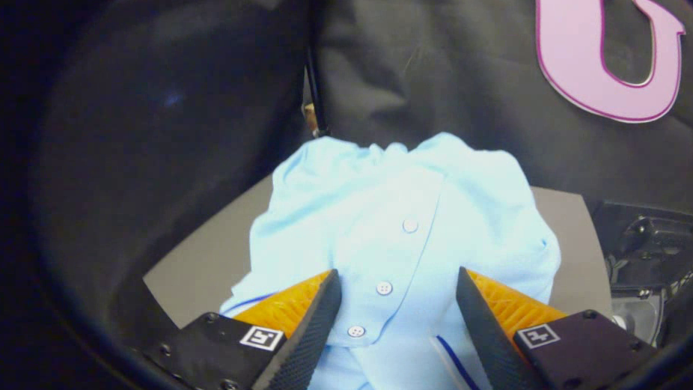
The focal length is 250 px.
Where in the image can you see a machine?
[649, 248]

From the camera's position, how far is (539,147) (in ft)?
0.837

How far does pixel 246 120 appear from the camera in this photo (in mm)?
259

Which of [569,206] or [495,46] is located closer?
[569,206]

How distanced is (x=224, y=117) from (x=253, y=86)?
5.0 centimetres

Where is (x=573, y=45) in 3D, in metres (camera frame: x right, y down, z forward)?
(0.254, -0.208, 0.137)

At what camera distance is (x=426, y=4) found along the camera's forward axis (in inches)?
7.80

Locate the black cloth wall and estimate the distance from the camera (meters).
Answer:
[399,38], 0.250 meters

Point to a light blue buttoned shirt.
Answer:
(406, 216)

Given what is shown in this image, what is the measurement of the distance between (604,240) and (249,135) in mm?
636

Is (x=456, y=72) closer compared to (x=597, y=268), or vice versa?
(x=597, y=268)

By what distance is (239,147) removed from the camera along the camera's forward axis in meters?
0.269

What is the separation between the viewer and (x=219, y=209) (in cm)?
27.8

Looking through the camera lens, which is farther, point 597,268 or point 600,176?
point 600,176

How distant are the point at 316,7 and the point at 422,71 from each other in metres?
0.188

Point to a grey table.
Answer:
[201,262]

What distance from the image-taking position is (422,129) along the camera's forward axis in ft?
1.092

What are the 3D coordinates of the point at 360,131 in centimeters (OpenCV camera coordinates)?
(1.9, -11.5, 37.8)

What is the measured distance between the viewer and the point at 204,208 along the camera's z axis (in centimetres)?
26.1

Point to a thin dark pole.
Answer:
[313, 90]

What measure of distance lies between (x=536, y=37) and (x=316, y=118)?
356 mm

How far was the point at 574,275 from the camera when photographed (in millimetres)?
117
